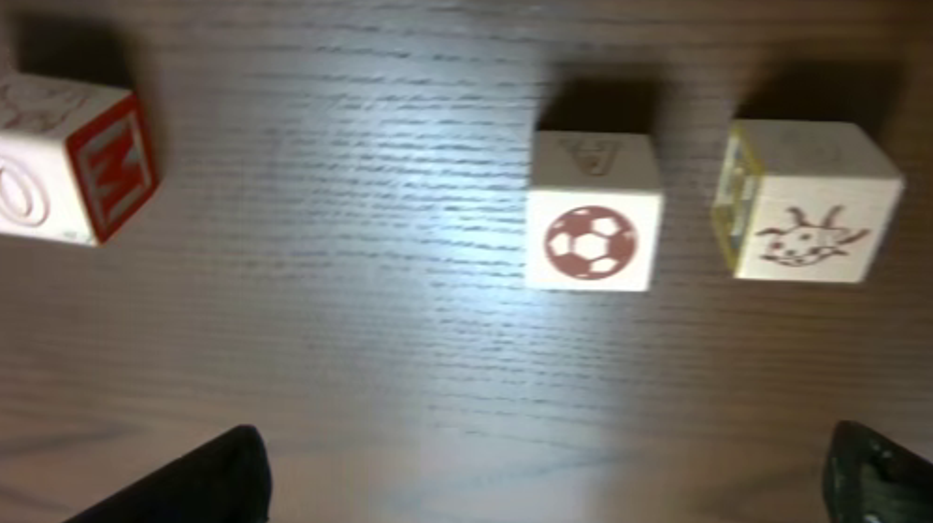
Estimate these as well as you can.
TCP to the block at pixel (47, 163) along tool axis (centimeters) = 5.7
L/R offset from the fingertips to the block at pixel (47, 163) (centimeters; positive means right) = -10.9
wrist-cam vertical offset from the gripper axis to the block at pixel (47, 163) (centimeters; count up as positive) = +3.4
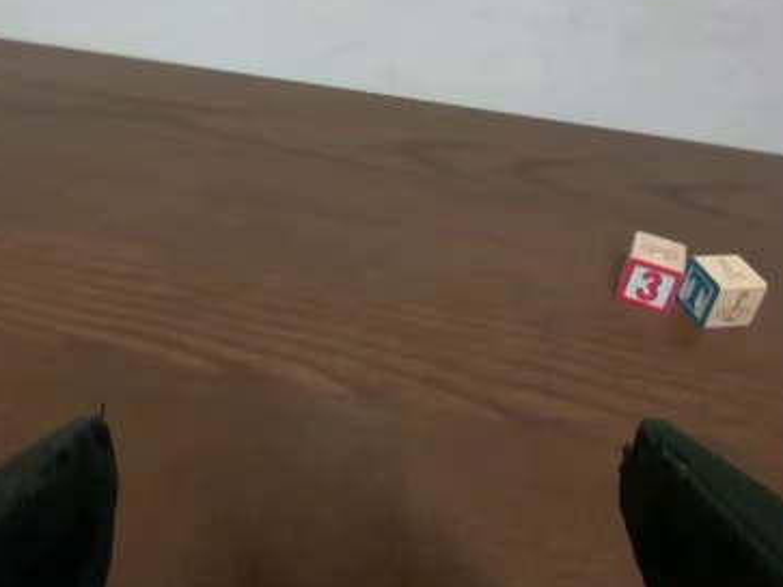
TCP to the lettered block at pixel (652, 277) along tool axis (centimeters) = 26.0
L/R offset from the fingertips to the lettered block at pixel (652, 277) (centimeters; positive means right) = +15.5
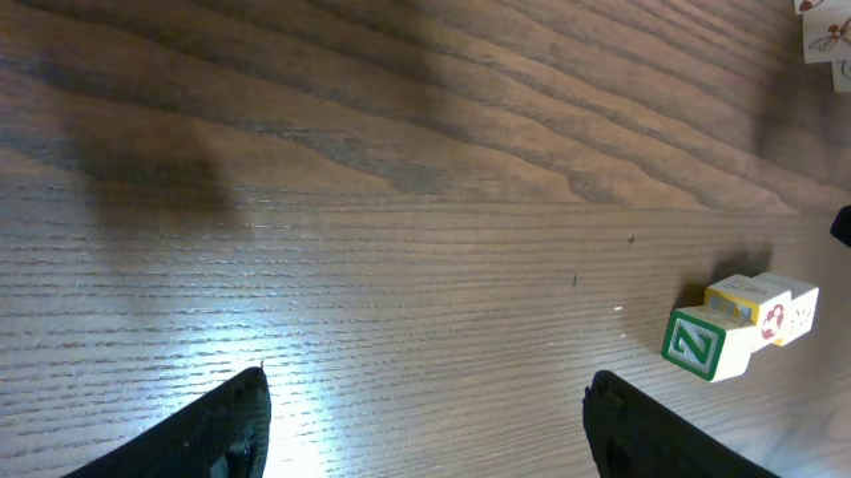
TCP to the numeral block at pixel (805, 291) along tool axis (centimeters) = 13.8
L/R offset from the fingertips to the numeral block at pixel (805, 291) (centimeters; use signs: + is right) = +21.8
